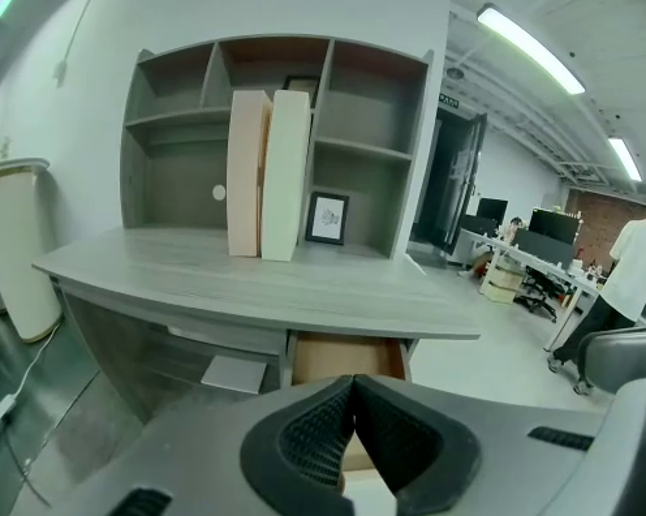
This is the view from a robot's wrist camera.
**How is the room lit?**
Brightly, by ceiling tube lights

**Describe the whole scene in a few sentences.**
A gripper is in front of a grey desk with a shelf hutch, where two tall slim box-like items and a small framed picture stand on the desktop. A drawer under the desk is pulled open. To the right is an open office area with people, desks and monitors.

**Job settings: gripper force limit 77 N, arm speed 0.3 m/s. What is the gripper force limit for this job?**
The gripper force limit is 77 N.

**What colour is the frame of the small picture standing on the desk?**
Black

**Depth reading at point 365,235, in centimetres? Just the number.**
63.3

